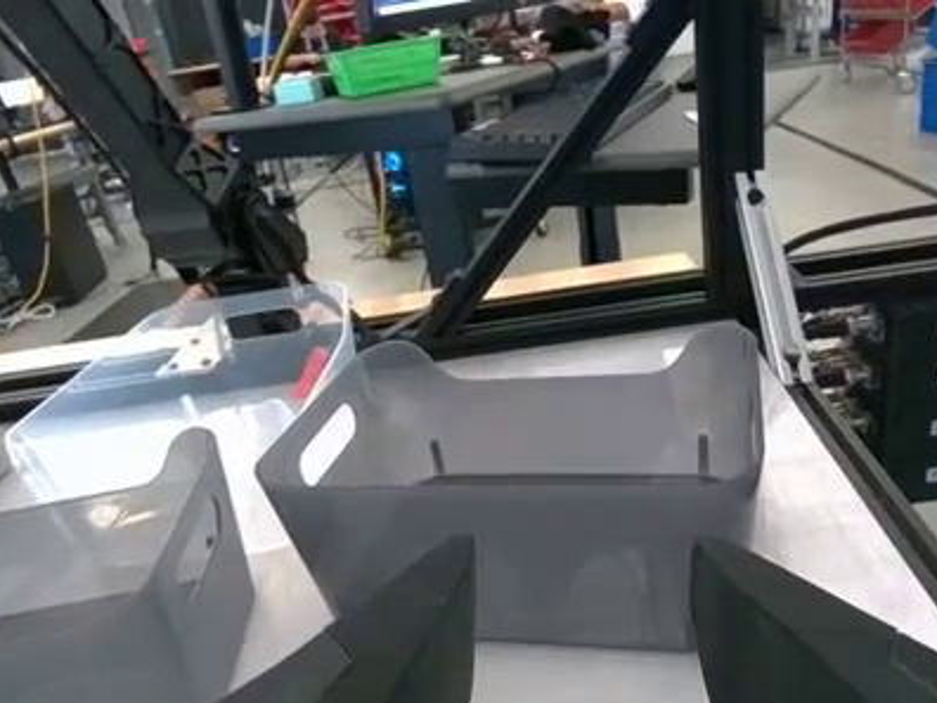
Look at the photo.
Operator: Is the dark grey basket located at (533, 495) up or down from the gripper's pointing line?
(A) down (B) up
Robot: A
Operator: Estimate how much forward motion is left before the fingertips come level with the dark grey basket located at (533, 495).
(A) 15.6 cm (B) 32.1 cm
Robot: A
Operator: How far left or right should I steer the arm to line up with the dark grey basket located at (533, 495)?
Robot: Left 0.4 cm
